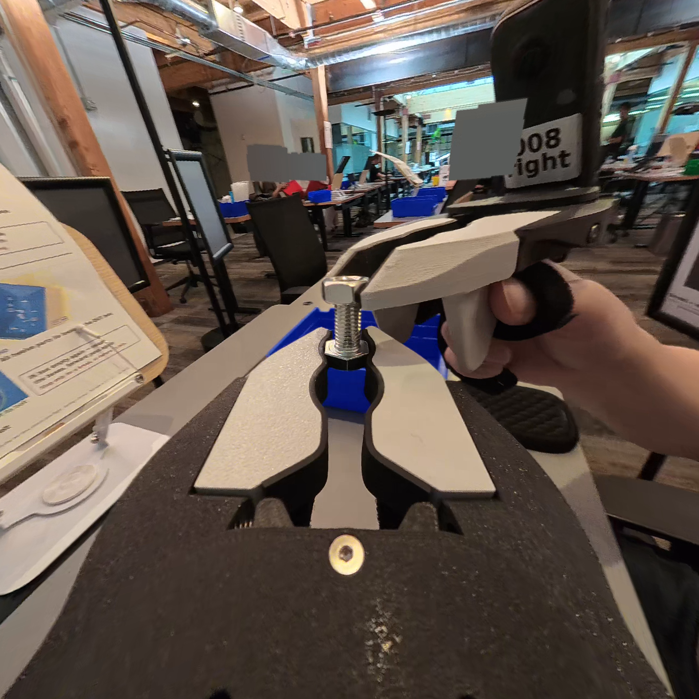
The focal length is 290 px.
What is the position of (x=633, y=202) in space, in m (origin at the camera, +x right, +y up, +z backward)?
(3.731, 1.929, -3.851)

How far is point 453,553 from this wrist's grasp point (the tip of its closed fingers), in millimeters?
105

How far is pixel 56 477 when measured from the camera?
1.385 ft

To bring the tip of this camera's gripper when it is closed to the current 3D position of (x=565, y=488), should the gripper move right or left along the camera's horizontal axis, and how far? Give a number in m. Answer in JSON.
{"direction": "right", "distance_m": 0.268}

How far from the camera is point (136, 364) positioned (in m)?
0.408

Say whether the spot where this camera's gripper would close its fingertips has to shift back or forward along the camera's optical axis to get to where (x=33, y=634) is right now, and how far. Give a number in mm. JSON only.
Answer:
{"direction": "forward", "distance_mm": 138}

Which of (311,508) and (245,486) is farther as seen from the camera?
(311,508)

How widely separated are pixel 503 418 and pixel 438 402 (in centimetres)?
41.9

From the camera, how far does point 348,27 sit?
4.841 m

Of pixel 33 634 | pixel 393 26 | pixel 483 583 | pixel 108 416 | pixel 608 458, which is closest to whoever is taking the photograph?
pixel 483 583

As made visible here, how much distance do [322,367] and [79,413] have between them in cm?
40.0

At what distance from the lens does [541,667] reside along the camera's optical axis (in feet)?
0.127

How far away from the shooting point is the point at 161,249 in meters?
2.961

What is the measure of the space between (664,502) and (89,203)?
1.347 meters

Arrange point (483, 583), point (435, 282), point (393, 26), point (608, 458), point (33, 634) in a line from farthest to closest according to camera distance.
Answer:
1. point (393, 26)
2. point (608, 458)
3. point (33, 634)
4. point (435, 282)
5. point (483, 583)

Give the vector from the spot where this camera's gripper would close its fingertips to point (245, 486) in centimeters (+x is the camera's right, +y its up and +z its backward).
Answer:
(-2.2, -3.8, 8.1)

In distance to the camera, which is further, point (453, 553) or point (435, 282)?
point (435, 282)

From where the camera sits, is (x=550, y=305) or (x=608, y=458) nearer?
(x=550, y=305)

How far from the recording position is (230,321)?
1158 mm

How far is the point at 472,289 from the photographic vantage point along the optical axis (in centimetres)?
9.9

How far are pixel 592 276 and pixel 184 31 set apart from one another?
6039 mm

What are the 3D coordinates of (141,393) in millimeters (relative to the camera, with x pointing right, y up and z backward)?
(-1289, -274, -1817)

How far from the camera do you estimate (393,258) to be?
0.096m

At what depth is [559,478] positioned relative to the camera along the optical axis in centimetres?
37.4

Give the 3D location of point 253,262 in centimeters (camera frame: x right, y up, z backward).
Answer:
(-145.4, 131.7, -442.9)

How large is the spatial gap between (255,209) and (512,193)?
1.422 meters

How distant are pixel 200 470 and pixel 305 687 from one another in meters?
0.043
